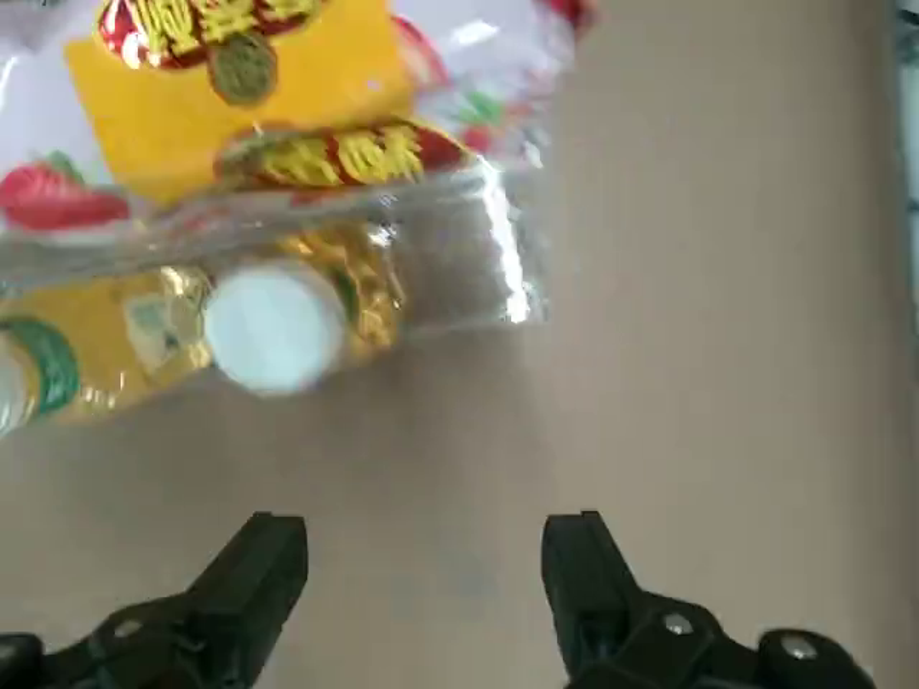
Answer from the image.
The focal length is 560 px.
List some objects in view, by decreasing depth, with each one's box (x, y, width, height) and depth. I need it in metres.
1. yellow bottle: [0, 267, 210, 165], 0.224 m
2. yellow bottle: [204, 224, 199, 171], 0.165 m
3. plastic candy bag: [0, 0, 584, 244], 0.139 m

